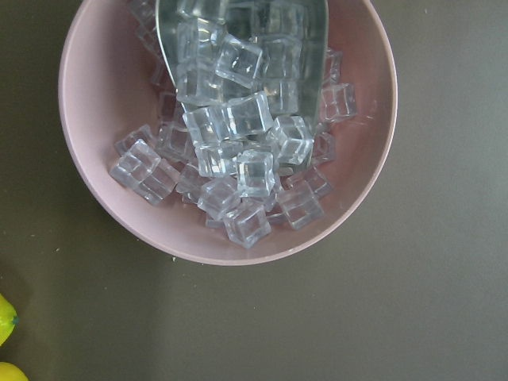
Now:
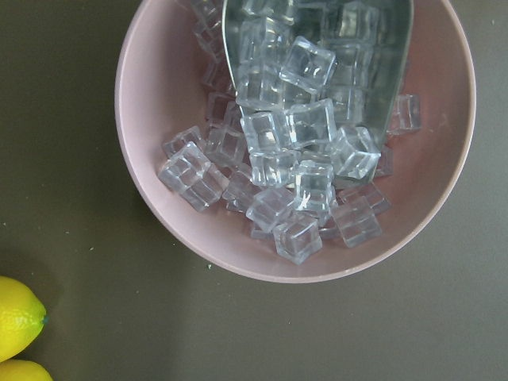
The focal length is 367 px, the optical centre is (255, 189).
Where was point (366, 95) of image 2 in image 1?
[299, 86]
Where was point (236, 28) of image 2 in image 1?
[173, 29]
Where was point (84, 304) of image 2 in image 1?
[54, 304]
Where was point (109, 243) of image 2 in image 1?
[75, 243]
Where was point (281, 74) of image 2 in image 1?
[217, 70]
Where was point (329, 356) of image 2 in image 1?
[294, 336]
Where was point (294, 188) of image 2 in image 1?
[237, 177]
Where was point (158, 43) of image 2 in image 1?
[100, 47]
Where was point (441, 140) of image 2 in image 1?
[373, 124]
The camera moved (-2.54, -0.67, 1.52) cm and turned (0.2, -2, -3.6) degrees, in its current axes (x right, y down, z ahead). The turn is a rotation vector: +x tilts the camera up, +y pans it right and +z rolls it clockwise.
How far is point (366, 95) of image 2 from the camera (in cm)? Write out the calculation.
Same point in image 1: (299, 86)
Lens distortion: small
With the camera's turn undone = (299, 86) rotated by (-0.2, 2, 3.6) degrees = (318, 90)
Shift in x = 318 - 366 = -48 px
Pixels from centre = 318 - 255 = 63 px
Depth = (focal length · move right - pixels from centre · move ahead) / shift = (367 · (-2.54) - 63 · 1.52) / (-48) = (-932.18 - 95.76) / (-48) = -1027.94 / (-48) = 21.4 cm
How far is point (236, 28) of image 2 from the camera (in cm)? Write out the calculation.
Same point in image 1: (173, 29)
Lens distortion: small
With the camera's turn undone = (173, 29) rotated by (-0.2, 2, 3.6) degrees = (197, 27)
Shift in x = 197 - 236 = -39 px
Pixels from centre = 197 - 255 = -58 px
Depth = (focal length · move right - pixels from centre · move ahead) / shift = (367 · (-2.54) - (-58) · 1.52) / (-39) = (-932.18 - (-88.16)) / (-39) = -844.02 / (-39) = 21.6 cm
